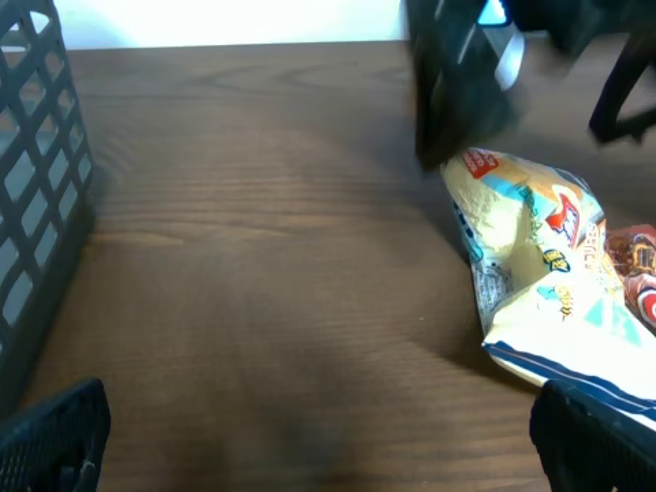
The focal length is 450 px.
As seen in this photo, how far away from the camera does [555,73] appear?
0.528 metres

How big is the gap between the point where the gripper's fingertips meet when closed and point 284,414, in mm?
143

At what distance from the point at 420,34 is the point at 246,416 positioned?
0.190 m

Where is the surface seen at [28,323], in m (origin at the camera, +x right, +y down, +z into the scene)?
(-0.153, 0.039, 0.221)

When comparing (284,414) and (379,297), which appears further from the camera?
(379,297)

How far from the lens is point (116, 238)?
30.7 cm

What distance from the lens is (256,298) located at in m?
0.277

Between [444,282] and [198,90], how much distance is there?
32.8 cm

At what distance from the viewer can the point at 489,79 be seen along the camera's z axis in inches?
5.82

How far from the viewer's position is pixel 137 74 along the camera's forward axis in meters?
0.483

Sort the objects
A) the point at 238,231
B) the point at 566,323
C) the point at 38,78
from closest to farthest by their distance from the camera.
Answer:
the point at 566,323
the point at 38,78
the point at 238,231

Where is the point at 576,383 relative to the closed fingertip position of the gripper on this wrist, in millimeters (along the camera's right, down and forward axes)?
(105, 23, 89)

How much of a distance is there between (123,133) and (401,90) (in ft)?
0.933

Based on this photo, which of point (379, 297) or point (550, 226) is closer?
point (550, 226)

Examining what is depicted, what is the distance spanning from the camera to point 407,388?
0.241 m

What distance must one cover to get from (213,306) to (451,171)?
17.0 centimetres

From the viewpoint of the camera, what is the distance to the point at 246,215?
1.082 ft

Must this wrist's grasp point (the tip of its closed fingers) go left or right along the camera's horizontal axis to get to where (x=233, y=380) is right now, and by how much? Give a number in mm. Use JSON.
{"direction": "left", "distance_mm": 48}

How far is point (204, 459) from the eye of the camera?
209mm

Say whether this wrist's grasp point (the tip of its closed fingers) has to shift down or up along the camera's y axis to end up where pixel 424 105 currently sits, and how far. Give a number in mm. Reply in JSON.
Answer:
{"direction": "up", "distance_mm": 93}

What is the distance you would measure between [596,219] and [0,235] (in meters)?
0.323

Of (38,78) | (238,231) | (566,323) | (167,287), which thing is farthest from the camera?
(238,231)

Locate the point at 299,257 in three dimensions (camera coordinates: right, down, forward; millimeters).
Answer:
(-19, 8, 304)

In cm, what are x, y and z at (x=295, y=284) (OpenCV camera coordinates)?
(-2.1, 2.5, 28.6)

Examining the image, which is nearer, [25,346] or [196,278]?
[25,346]

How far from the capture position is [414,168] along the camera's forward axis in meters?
0.381
